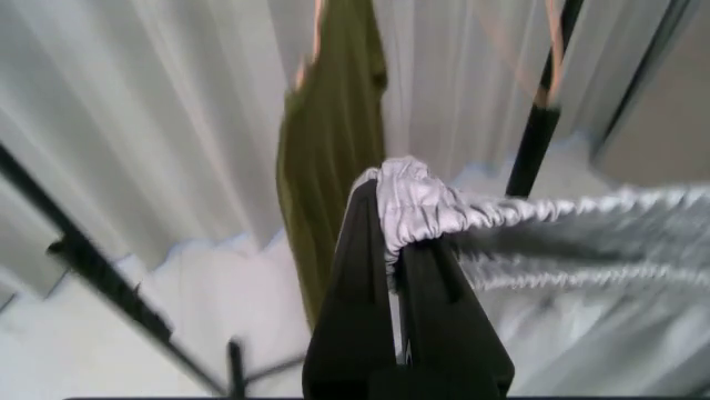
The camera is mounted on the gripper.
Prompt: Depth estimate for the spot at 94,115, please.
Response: Around 92.7 centimetres.

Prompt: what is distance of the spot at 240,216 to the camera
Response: Roughly 127.4 centimetres.

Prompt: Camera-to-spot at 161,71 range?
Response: Maybe 90.3 centimetres.

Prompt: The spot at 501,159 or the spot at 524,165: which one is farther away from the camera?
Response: It would be the spot at 501,159.

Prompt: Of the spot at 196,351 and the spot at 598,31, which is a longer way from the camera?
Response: Farther: the spot at 598,31

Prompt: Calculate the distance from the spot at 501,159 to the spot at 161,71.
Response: About 127.8 centimetres, straight-line.

